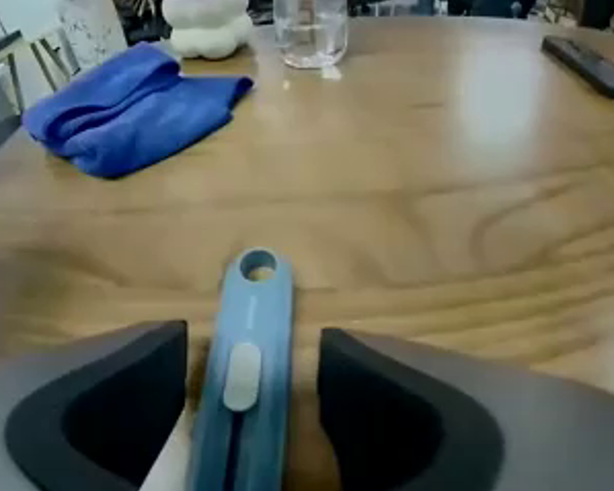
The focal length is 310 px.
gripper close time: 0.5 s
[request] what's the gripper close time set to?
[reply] It's set to 0.5 s.
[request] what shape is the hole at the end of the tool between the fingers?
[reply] The hole is round.
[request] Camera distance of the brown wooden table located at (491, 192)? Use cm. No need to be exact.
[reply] 17
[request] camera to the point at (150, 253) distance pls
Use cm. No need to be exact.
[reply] 15
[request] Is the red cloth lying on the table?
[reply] There is a cloth on the table, but it's blue, not red.
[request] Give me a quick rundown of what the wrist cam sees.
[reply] A wooden table fills most of the view, with a blue-grey cutter-like tool between two dark gripper fingers in the foreground. Further back there's a folded cloth, a clear glass and a rounded white object. A dark flat object sits near the right edge.
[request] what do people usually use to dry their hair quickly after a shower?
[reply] A hair dryer
